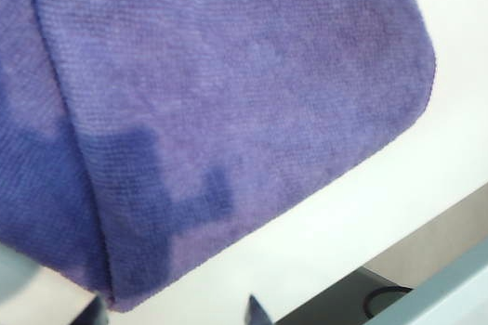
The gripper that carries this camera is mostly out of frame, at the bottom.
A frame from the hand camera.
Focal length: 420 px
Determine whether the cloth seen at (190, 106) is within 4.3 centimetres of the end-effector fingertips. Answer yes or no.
no
